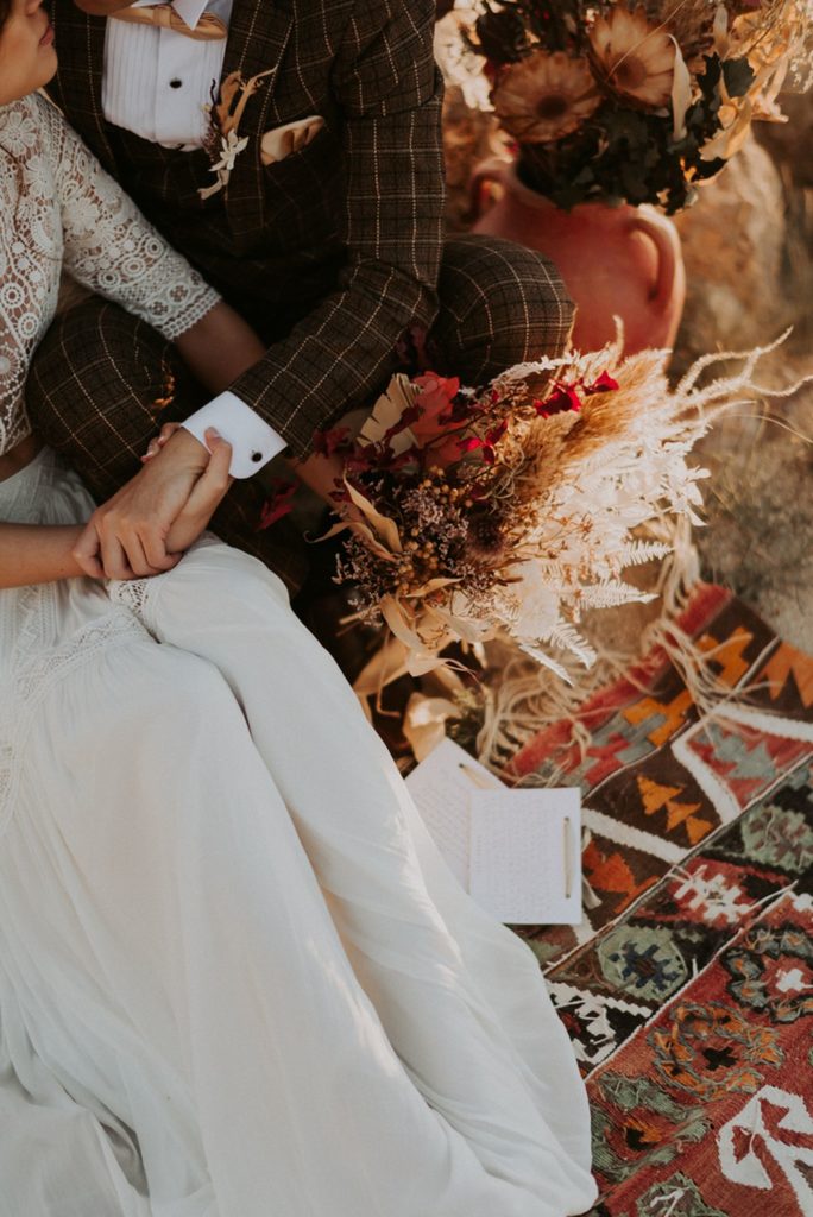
### Exceeds 0.046 m in width: the white shirt cuff? Format: JSON
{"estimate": true}

### Find the depth of the handwritten vow paper. Report lengths in metres. Format: JSON
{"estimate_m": 2.0}

### Tell me how far into the scene the white lace sleeve located at 118,239 sits, measured from the camera. Report lengths in metres. Format: JSON
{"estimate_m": 1.8}

